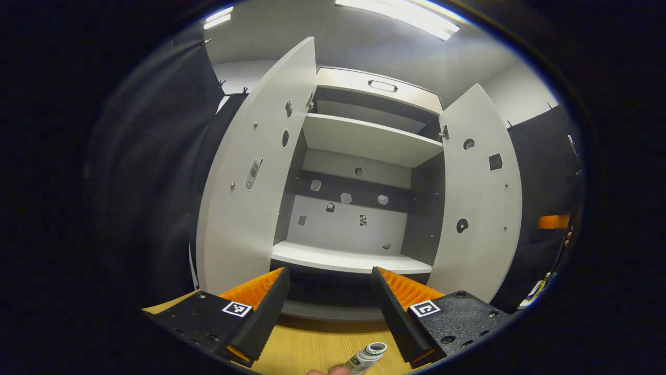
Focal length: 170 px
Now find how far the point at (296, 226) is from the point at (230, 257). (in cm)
48.4 cm

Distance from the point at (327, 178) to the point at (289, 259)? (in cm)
41.3 cm

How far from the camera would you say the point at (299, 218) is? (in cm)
66.3 cm

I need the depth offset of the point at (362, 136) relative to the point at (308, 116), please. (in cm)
7.0 cm

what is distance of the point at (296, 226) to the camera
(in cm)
65.9 cm

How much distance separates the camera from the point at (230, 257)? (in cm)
17.9 cm

